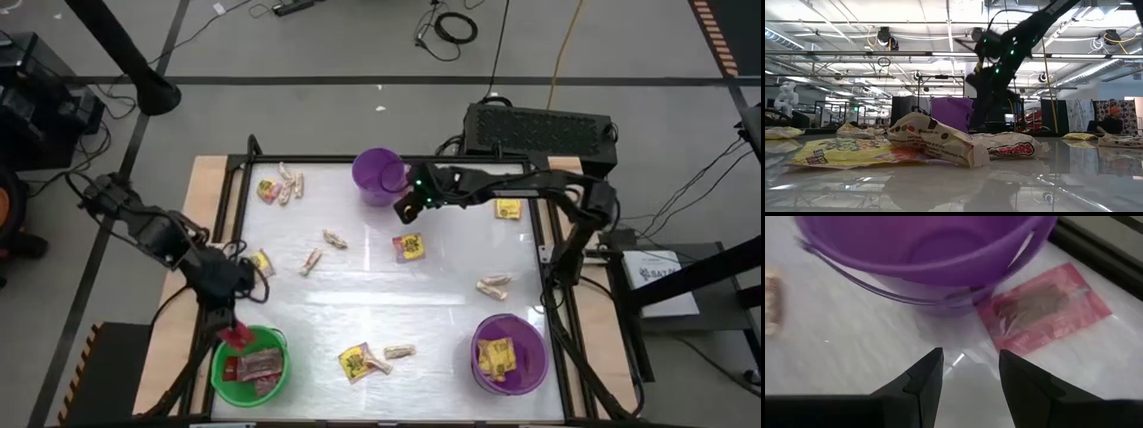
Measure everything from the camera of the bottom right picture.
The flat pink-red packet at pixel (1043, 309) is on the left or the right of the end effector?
right
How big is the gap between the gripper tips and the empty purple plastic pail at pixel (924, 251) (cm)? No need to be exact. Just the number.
15
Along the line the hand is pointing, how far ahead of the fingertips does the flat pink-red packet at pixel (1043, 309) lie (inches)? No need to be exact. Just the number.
3
